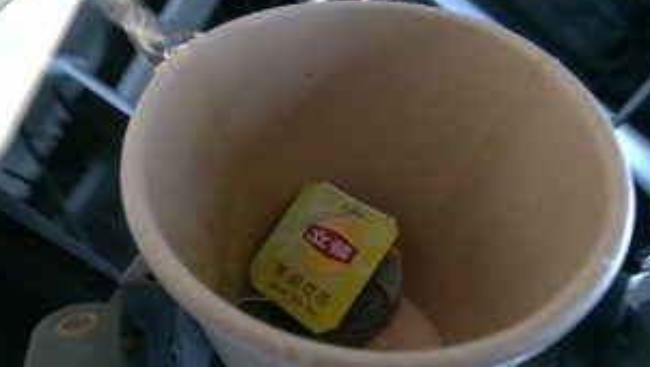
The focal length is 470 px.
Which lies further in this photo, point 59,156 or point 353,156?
point 59,156

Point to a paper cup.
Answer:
(370,204)

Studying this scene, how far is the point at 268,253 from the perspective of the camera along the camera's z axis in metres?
0.130

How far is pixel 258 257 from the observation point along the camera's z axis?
0.129 metres

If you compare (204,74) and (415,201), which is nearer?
(204,74)

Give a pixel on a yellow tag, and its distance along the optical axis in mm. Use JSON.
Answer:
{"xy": [322, 253], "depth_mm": 126}

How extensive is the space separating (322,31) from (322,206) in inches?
2.14

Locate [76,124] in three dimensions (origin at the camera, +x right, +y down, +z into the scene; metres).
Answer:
(-1.109, -0.265, 2.054)

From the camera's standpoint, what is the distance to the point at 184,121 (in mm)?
81

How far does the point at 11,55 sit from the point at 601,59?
83.57 inches

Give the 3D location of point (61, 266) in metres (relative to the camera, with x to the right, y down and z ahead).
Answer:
(-0.696, 0.220, 1.205)

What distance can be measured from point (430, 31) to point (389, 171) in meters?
0.047

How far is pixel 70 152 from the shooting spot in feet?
6.588

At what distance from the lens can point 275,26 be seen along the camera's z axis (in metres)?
0.088

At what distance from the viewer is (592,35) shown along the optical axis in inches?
74.93

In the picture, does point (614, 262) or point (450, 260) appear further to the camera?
point (450, 260)

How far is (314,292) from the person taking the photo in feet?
0.400

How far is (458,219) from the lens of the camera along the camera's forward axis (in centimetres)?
11.8

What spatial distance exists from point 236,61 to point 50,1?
1.178 ft
